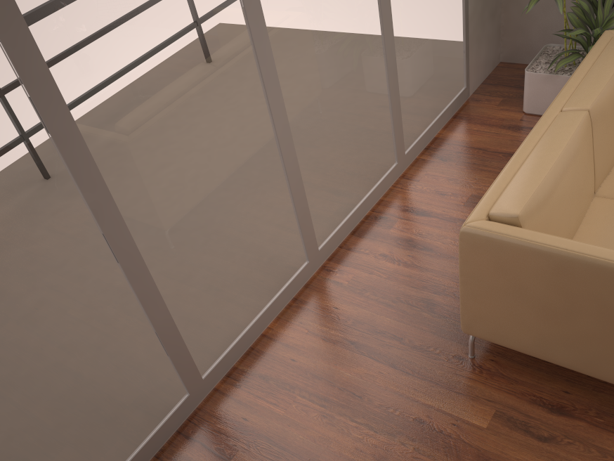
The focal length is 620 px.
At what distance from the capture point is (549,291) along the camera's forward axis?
7.78 feet

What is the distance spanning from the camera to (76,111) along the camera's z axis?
6.89 ft

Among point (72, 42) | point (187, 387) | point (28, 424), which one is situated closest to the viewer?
point (72, 42)

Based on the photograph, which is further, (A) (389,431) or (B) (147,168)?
(A) (389,431)

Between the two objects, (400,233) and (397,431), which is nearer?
(397,431)

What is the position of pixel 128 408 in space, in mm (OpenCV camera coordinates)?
(-769, 763, 2594)

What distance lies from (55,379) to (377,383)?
56.4 inches

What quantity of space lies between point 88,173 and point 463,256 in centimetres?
147

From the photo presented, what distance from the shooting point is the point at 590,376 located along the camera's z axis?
8.90 ft

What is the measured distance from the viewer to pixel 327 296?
3.41 m

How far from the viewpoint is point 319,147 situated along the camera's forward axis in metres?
3.31

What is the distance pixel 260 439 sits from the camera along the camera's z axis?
277 cm

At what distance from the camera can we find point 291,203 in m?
3.23

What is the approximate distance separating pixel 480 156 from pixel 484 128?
34 cm

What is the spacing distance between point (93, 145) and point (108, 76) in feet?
0.79

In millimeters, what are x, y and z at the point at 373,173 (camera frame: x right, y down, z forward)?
(406, -346, 3850)

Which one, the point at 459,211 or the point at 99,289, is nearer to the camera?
the point at 99,289

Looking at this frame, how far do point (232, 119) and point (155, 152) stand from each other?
0.44m

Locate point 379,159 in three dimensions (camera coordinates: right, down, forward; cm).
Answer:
(44, -43, 386)

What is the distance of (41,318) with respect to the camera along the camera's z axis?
2149 millimetres

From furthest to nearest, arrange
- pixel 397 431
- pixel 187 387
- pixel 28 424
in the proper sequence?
pixel 187 387
pixel 397 431
pixel 28 424

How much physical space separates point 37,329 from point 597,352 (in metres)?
2.11

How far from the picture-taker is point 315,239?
3481 millimetres
